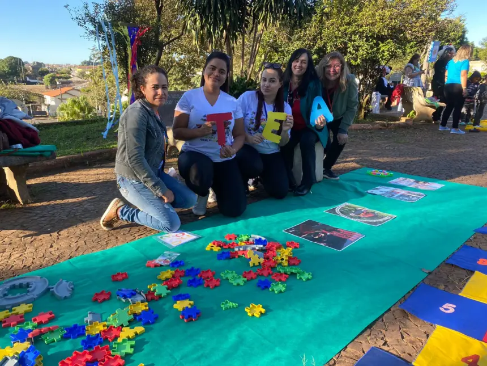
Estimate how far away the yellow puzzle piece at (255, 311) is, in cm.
207.6
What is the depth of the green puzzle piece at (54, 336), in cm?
185.9
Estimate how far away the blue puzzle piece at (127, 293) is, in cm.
219.1
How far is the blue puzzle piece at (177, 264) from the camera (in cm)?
258.8
